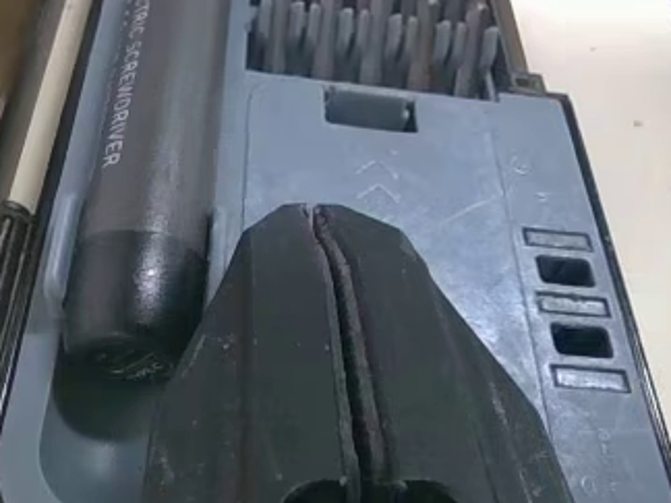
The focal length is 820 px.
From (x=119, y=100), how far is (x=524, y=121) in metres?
0.064

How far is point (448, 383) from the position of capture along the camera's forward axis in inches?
2.65

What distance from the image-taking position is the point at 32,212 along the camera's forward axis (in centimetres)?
10.6

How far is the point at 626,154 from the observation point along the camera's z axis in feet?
0.495

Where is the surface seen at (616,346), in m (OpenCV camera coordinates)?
(0.035, 0.012, 0.109)

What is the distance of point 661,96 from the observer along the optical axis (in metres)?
0.165

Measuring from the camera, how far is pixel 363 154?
119 millimetres

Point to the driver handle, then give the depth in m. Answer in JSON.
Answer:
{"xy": [158, 160], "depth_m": 0.105}

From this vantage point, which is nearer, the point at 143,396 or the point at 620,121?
the point at 143,396

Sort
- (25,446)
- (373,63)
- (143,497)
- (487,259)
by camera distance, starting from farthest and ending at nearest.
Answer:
1. (373,63)
2. (487,259)
3. (25,446)
4. (143,497)

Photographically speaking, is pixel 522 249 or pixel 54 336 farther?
pixel 522 249

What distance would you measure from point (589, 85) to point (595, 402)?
74 mm

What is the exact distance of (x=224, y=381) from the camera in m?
0.067

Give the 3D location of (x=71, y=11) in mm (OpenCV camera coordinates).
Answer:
(-45, -41, 133)

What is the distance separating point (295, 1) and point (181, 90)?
0.114 ft

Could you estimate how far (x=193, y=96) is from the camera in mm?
115

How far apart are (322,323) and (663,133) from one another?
0.361ft

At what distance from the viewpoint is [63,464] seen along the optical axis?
0.090 m
